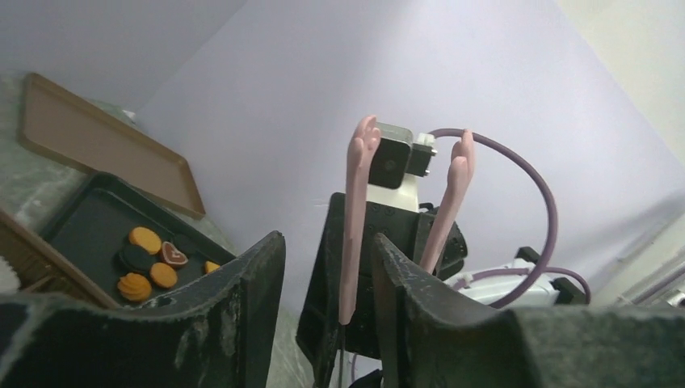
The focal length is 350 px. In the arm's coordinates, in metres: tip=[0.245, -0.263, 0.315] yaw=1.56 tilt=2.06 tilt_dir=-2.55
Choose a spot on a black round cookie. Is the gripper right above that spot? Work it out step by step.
Black round cookie: pixel (136, 259)
Spot straight below the gripper: below the picture
Gap right in the picture ≈ -0.109 m
Gap up in the picture ≈ 0.311 m
Picture right, in the arm's axes = (cos(yaw), sin(yaw)) = (cos(1.56), sin(1.56)) = (0.011, 1.000)
Picture up, in the arm's axes = (-sin(yaw), cos(yaw)) = (-1.000, 0.011)
Move = gap right × picture right + gap up × picture up = -0.109 × (0.011, 1.000) + 0.311 × (-1.000, 0.011) = (-0.312, -0.106) m
Target = tip + move = (0.245, -0.263) + (-0.312, -0.106) = (-0.067, -0.369) m
Length of the move = √((-0.312)² + (-0.106)²) = 0.330 m
Lined up (within 0.02 m)? 0.330 ≥ 0.02, so no
